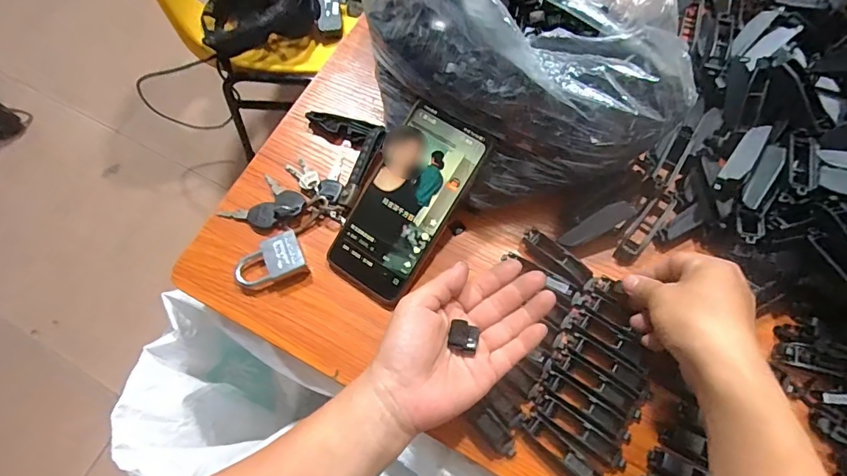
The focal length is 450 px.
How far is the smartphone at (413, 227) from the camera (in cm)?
39.4
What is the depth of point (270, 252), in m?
0.394
